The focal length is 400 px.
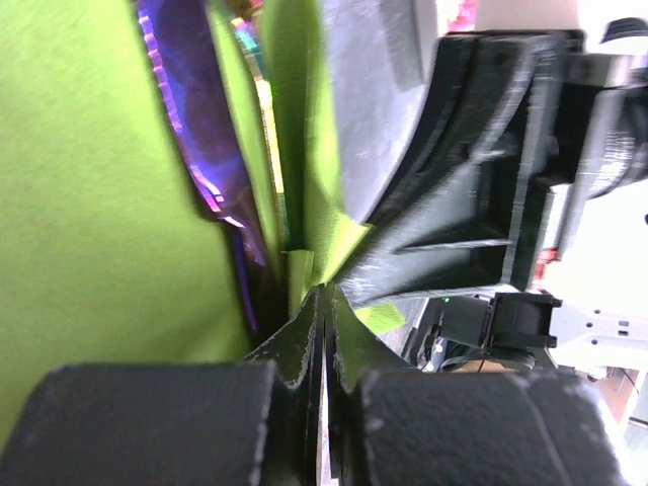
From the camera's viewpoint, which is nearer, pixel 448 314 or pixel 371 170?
pixel 371 170

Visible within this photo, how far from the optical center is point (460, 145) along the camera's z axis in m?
0.150

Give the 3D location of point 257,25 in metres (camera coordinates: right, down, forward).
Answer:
(-0.019, -0.059, 0.106)

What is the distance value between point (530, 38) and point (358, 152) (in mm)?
92

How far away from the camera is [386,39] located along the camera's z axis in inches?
8.11

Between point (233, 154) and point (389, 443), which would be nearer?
point (389, 443)

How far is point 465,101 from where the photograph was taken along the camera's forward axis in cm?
15.0

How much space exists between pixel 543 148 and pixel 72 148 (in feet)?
0.496

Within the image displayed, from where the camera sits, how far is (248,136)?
0.368 ft

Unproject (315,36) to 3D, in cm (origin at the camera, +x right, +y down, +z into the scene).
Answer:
(-0.4, -6.3, 11.9)

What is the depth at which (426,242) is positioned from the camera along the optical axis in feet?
0.549

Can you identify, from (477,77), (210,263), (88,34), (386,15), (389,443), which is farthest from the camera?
(386,15)

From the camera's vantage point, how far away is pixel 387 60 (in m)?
0.213

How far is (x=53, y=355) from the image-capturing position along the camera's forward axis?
80mm

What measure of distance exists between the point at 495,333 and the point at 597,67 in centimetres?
39.3

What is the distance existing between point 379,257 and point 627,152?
11.5cm

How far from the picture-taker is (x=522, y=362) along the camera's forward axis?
438 mm
